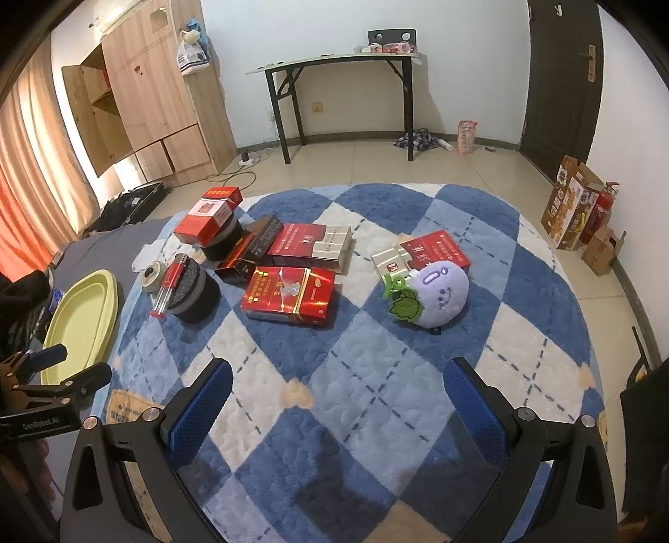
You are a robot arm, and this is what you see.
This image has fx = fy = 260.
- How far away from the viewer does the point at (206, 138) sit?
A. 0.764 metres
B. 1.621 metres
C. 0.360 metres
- B. 1.621 metres
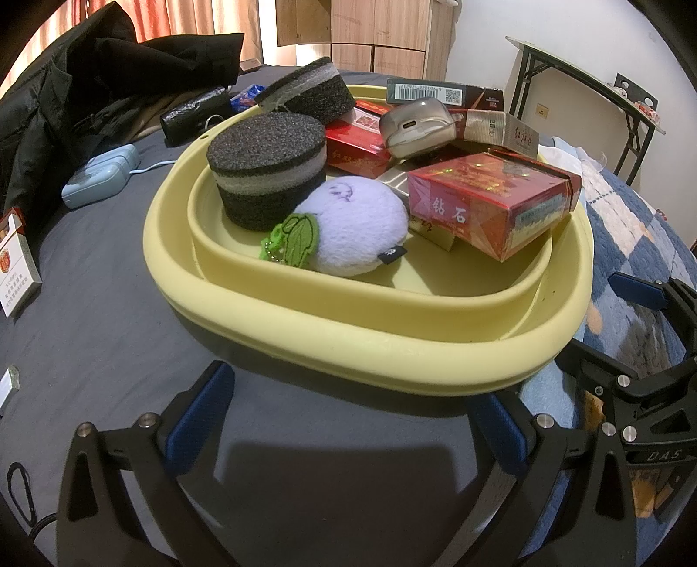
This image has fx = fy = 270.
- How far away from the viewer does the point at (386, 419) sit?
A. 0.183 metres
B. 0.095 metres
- B. 0.095 metres
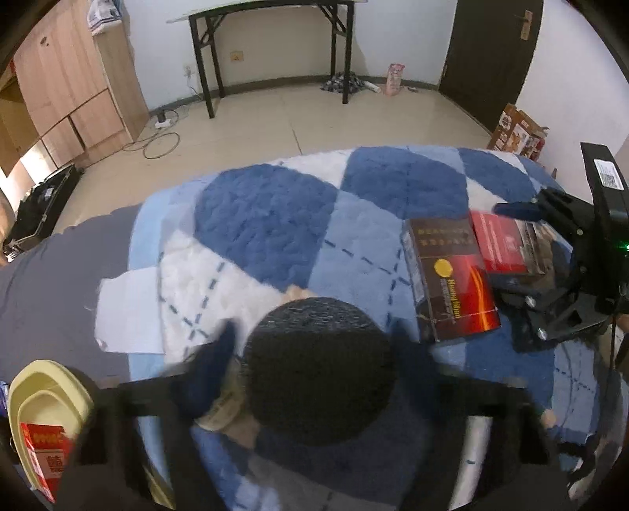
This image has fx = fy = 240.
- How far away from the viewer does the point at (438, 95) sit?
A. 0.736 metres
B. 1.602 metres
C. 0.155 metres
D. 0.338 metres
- B. 1.602 metres
